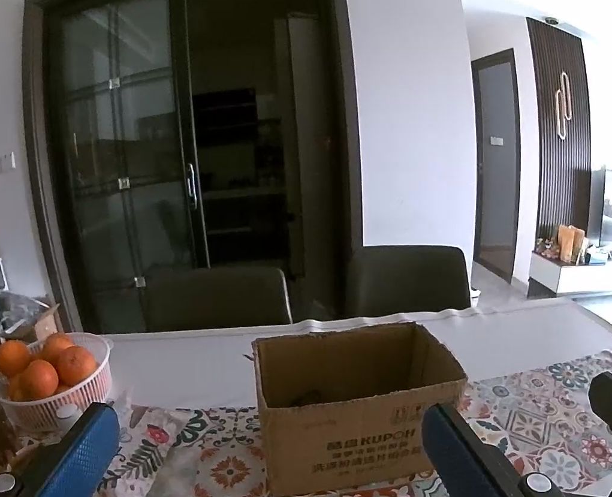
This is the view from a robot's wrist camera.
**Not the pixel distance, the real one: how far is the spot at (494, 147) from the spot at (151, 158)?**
I'd say 3.18 meters.

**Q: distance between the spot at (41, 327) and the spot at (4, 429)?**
About 1.38 meters apart.

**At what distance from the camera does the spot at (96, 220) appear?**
Roughly 1.63 meters.

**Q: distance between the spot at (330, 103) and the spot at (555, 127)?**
About 2.04 meters, straight-line.

